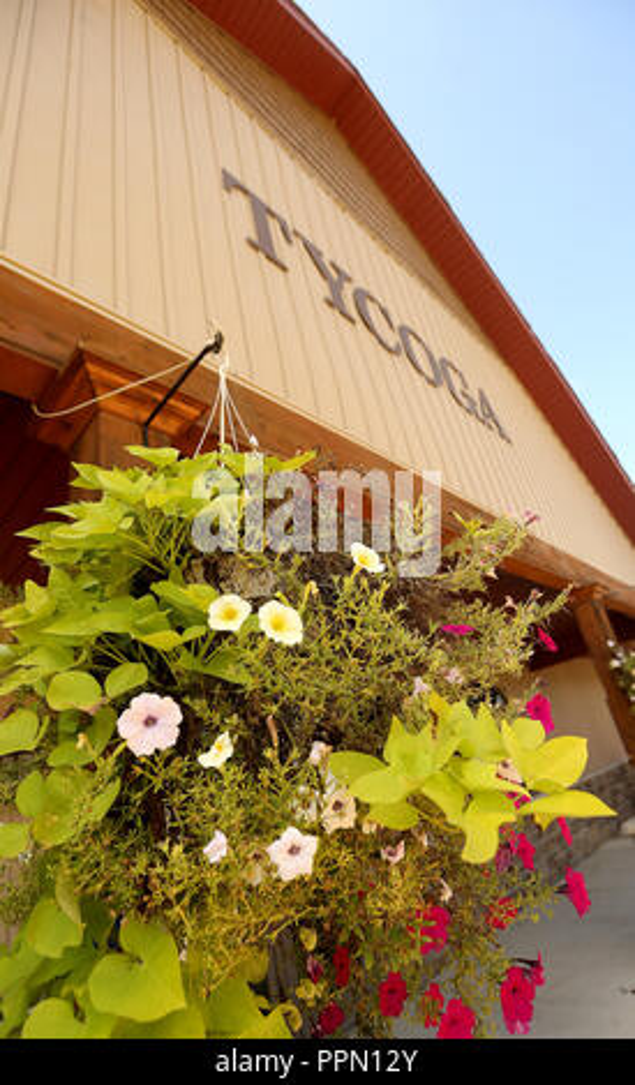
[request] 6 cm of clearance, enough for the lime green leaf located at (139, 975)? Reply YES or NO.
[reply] NO
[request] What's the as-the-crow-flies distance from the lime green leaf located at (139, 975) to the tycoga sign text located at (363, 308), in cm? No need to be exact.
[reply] About 274 cm apart.
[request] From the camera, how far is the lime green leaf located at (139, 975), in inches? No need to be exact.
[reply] Its depth is about 22 in.
